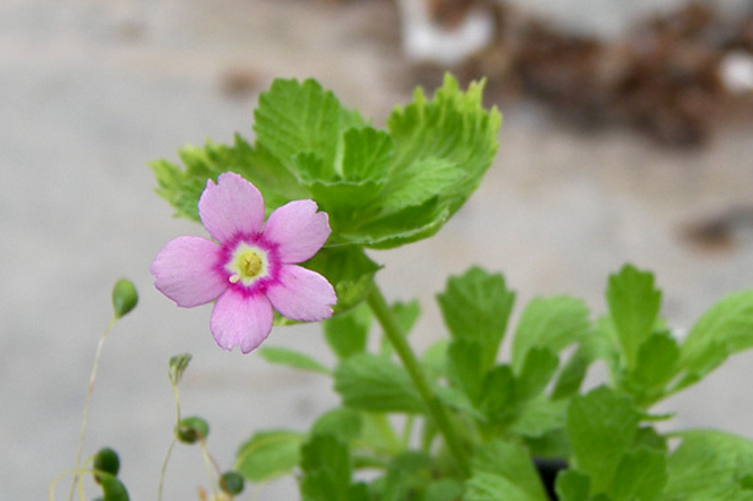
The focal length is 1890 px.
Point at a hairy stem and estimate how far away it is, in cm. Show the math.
Location: (417, 376)
Opposite edges: (369, 288), (466, 470)
Apparent span = sqrt((466 - 369)**2 + (470 - 288)**2) = 206 px
Real span ~ 1.2 cm
Distance = focal length * real span / apparent span = 1890 * 1.2 / 206 = 11.0 cm
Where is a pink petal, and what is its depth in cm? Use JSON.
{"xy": [189, 270], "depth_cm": 9.3}
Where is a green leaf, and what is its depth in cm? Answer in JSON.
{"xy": [435, 160], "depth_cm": 10.3}
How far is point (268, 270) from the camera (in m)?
0.09
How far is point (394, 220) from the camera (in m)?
0.10
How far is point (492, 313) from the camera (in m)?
0.12
